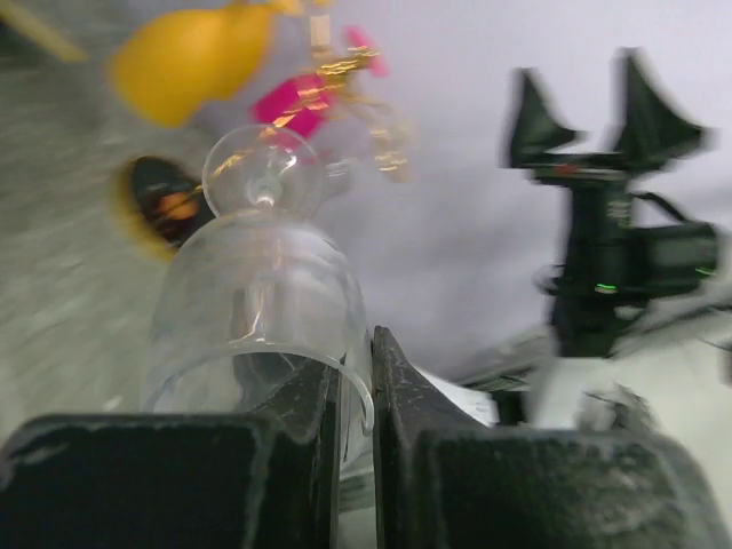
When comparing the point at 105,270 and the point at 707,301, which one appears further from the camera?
the point at 707,301

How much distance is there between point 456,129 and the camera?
2.271 feet

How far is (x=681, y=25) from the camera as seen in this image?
1.896 ft

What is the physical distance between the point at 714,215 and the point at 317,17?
68.0 centimetres

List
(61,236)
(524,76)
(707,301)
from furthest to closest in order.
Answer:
1. (707,301)
2. (61,236)
3. (524,76)

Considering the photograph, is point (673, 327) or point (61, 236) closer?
point (61, 236)

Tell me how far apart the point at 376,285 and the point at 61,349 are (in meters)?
0.543

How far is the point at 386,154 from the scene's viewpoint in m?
0.736

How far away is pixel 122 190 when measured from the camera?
0.519m

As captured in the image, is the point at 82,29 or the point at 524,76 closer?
the point at 524,76

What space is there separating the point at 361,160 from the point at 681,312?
1.830ft

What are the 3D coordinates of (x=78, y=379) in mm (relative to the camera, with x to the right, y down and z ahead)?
(-259, 92, 401)

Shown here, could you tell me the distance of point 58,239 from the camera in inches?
17.20

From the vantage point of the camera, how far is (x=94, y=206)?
1.590ft

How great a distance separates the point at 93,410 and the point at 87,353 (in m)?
0.052

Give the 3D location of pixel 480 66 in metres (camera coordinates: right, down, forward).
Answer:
(0.169, -0.306, 0.646)

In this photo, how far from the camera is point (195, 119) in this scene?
2.251 ft

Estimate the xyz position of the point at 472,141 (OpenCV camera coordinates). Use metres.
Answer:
(0.168, -0.212, 0.694)

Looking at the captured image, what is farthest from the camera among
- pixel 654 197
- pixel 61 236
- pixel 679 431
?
pixel 679 431

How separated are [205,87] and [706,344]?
927mm

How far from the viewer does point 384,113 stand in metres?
0.708

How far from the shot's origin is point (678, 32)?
0.577 metres

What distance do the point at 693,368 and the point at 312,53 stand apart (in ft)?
2.944
